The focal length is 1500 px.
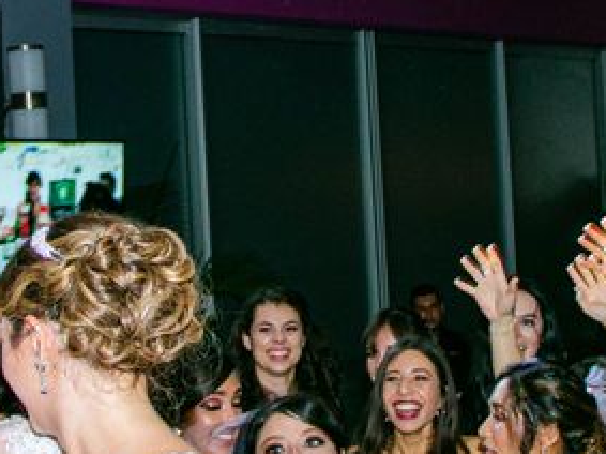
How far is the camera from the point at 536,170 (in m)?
9.73

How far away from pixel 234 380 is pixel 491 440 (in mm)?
1160

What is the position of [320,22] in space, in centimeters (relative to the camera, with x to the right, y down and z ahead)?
(9, -112, 823)

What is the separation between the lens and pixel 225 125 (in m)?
7.87

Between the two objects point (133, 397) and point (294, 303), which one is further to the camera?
point (294, 303)

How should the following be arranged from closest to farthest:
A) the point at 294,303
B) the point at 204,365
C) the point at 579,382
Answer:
the point at 579,382, the point at 204,365, the point at 294,303

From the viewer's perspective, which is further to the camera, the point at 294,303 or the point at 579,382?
the point at 294,303

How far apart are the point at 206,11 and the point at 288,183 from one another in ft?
3.53

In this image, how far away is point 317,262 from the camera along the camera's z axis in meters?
8.27

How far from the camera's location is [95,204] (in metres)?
5.89

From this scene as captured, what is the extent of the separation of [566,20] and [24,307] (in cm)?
829

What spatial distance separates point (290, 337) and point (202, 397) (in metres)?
0.91

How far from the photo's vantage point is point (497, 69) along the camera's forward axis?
945cm

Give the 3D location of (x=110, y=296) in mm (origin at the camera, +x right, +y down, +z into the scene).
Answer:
(-249, 90, 1969)

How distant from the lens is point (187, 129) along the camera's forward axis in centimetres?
773

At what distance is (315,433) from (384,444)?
1057 mm

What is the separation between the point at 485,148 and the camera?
9.42 meters

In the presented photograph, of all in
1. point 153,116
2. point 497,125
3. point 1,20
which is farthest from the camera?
point 497,125

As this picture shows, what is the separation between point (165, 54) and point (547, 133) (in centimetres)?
317

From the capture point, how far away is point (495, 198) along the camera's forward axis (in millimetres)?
9456

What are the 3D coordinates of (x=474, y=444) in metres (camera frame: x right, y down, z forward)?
(0.49, 0.62, 4.25)

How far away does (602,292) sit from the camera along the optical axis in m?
3.36

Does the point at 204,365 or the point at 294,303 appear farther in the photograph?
the point at 294,303
